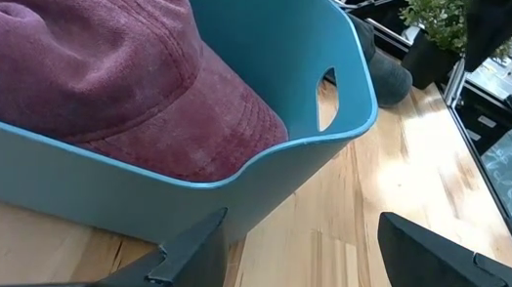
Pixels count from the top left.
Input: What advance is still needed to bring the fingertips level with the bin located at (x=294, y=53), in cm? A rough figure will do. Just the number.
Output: 15
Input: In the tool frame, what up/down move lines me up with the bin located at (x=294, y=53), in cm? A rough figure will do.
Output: up 6
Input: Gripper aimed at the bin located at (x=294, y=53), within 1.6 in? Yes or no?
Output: No.
